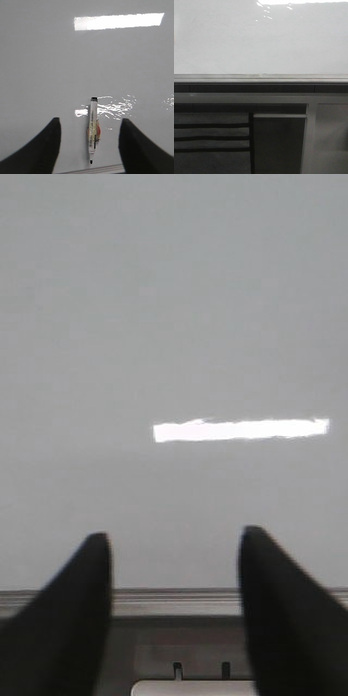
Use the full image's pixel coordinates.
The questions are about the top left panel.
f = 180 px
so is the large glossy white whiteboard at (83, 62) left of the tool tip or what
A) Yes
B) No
A
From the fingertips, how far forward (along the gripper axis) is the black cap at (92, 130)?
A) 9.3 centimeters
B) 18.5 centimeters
B
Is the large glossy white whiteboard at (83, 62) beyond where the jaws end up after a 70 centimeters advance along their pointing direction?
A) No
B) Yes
A
